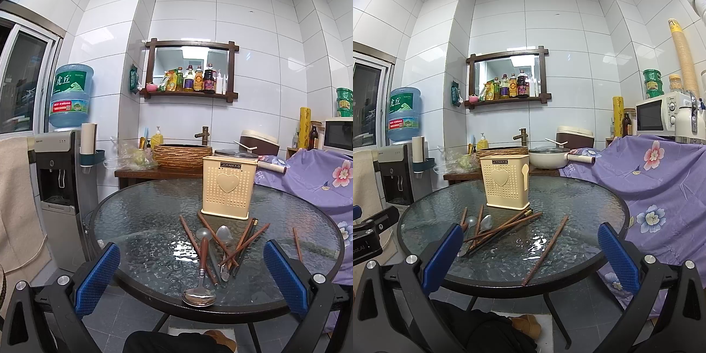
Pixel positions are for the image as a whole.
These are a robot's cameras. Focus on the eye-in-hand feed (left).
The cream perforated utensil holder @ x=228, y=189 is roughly 0.132 metres across.
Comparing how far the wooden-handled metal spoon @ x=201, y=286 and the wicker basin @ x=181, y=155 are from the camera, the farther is the wicker basin.
